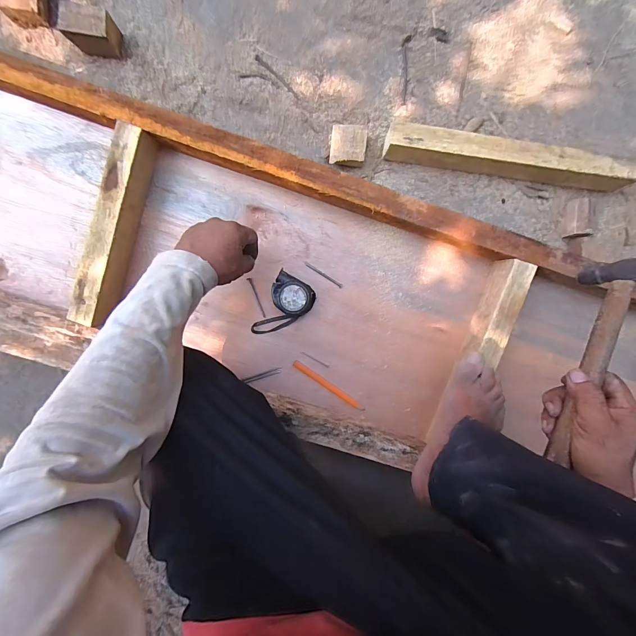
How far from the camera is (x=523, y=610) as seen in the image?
0.712 ft

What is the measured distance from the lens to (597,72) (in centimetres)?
56.0

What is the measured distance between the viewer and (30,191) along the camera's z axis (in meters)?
0.507

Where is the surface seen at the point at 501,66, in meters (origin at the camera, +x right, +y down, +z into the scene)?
(0.322, -0.441, 0.557)

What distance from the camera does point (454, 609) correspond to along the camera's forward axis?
240 millimetres

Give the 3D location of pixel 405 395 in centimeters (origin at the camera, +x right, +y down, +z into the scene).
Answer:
(15.6, 13.7, 56.2)

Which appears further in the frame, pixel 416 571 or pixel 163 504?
pixel 163 504

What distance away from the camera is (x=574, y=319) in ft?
1.751

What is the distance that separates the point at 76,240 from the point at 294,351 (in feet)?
1.310

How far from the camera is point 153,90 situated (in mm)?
535

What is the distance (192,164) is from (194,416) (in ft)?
1.296

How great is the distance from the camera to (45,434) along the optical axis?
230mm

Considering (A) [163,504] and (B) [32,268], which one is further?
(B) [32,268]

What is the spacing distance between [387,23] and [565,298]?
554 millimetres

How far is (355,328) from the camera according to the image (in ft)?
1.789

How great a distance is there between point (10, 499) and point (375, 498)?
44.9 cm

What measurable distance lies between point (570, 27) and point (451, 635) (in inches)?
34.36

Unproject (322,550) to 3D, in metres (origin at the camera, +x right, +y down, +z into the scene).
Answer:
(0.004, 0.209, 0.285)

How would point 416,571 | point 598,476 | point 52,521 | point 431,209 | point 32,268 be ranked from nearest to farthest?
point 52,521 < point 416,571 < point 598,476 < point 431,209 < point 32,268

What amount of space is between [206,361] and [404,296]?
1.094ft

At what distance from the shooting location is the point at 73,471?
22.2cm

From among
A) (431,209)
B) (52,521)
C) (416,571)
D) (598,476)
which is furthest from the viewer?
(431,209)

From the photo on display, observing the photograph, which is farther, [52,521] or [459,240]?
[459,240]
